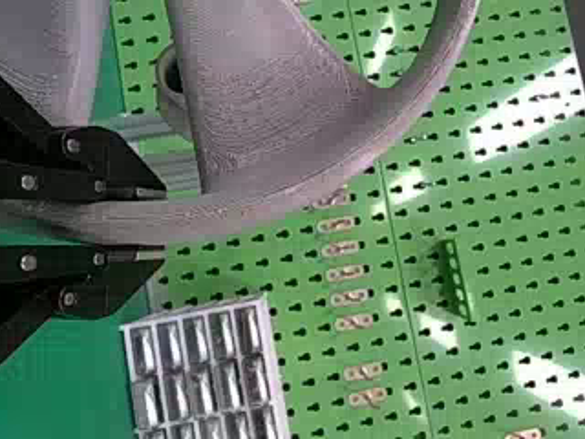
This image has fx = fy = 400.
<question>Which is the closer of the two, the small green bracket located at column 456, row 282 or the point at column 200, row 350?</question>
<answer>the point at column 200, row 350</answer>
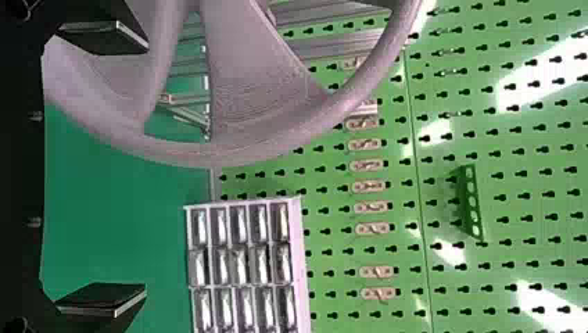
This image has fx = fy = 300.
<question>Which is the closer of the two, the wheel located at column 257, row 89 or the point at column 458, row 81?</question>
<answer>the wheel located at column 257, row 89</answer>
